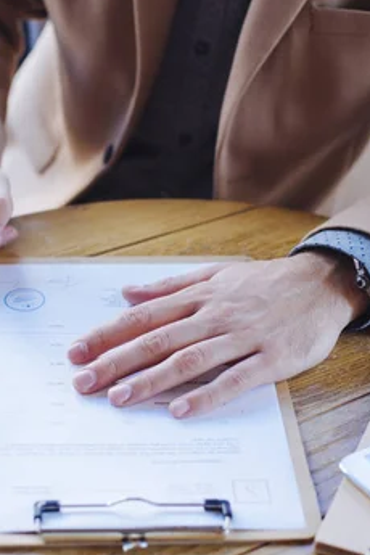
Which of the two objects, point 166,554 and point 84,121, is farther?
point 84,121

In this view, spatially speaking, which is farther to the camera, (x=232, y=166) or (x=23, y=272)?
(x=232, y=166)

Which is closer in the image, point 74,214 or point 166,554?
point 166,554

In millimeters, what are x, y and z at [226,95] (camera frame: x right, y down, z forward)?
(56, -248, 1526)

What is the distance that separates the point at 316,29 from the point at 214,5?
17cm

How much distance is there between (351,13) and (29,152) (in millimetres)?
579

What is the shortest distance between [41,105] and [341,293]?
74cm

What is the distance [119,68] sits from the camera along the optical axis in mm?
1615

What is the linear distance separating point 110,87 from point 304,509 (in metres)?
0.82

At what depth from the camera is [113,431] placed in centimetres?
106

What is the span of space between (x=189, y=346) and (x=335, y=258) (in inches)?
9.3

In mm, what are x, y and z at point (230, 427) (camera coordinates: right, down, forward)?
(44, 142, 1081)

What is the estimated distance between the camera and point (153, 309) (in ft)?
3.90

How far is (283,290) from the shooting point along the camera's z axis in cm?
123

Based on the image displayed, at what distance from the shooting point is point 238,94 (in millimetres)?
1507

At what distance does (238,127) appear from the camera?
5.07 feet

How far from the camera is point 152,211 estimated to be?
1.45m

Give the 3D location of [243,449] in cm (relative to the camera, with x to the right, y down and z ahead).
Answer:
(5, 16, 105)

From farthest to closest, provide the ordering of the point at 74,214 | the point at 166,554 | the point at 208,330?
the point at 74,214, the point at 208,330, the point at 166,554

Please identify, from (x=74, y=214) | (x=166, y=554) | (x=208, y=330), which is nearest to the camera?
(x=166, y=554)

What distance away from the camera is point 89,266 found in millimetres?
1317

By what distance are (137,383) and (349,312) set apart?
0.27m

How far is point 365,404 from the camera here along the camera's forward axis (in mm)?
1134
